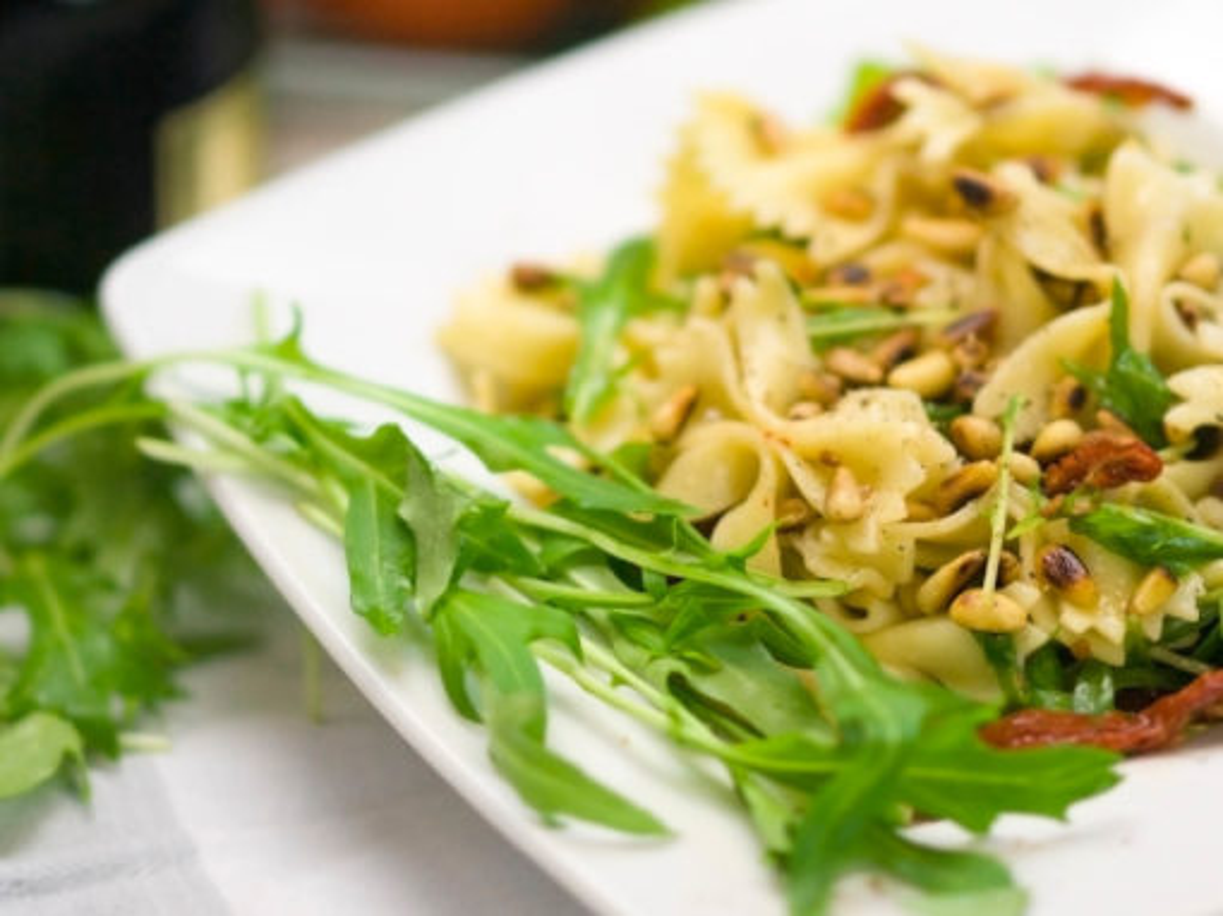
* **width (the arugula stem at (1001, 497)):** 2 mm
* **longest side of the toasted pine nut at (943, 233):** 14 mm
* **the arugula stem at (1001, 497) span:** 29 mm
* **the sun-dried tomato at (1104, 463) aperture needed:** 9 mm
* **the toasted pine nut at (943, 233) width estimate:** 6 mm
